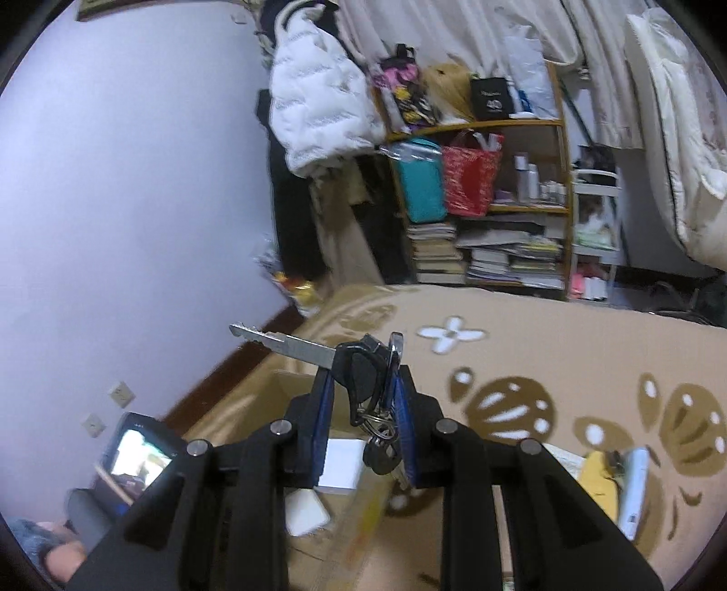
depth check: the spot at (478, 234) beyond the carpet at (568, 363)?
yes

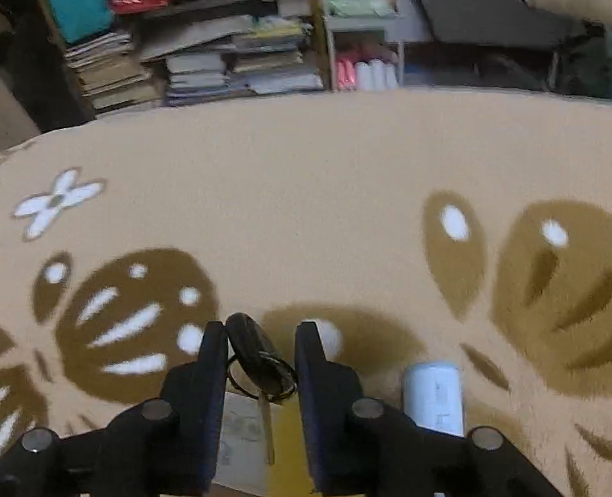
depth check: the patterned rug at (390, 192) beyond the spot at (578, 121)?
no

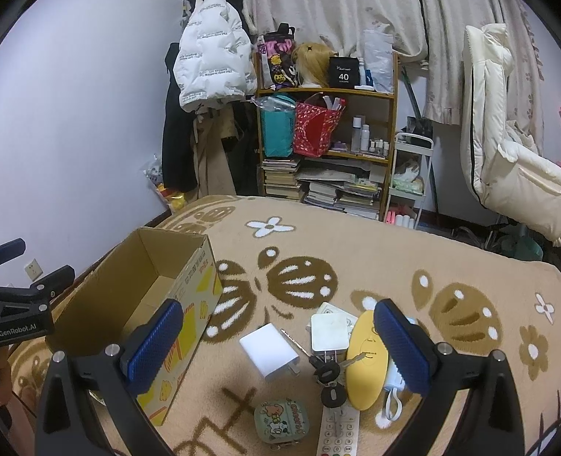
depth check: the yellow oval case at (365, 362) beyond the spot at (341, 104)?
no

